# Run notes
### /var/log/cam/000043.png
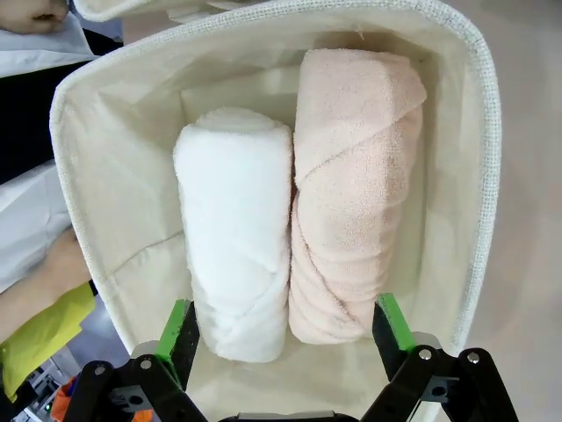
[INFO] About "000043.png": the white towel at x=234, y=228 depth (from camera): 0.197m
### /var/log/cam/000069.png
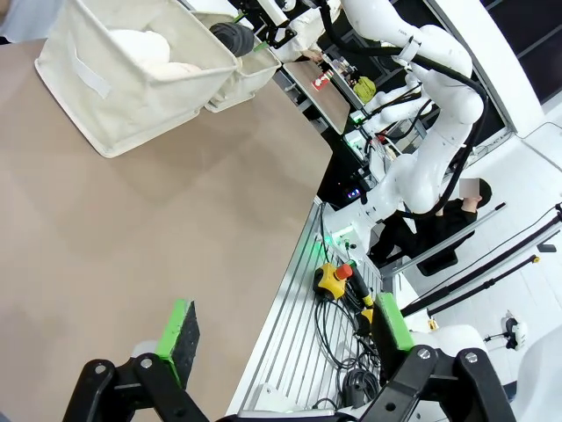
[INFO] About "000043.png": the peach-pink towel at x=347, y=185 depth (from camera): 0.178m
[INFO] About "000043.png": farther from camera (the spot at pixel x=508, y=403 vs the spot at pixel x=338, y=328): the spot at pixel x=338, y=328
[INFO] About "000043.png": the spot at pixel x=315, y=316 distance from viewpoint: 0.220m
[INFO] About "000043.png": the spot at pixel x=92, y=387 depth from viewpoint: 0.079m
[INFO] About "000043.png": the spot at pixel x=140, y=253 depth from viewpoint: 0.226m
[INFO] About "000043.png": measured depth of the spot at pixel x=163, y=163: 0.234m
